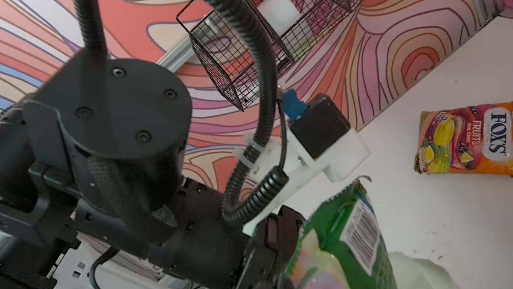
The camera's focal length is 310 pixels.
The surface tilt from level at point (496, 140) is 11 deg.
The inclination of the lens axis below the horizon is 31 deg.
